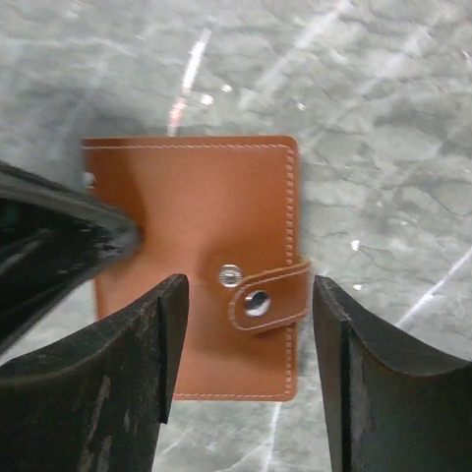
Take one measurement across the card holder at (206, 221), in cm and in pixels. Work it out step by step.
Real size ≈ 10.3 cm
Edge pixels: (195, 137), (203, 400)
Apparent size = √((203 - 195)² + (400 - 137)²) = 263 px
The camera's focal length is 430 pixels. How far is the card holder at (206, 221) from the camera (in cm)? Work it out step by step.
Distance from the camera = focal length × real size / apparent size = 430 × 10.3 / 263 = 16.8 cm
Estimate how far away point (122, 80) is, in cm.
16.3
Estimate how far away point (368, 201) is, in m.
0.169
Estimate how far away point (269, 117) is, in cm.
16.4
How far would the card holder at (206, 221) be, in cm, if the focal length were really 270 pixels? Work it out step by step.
Distance from the camera = focal length × real size / apparent size = 270 × 10.3 / 263 = 10.6 cm
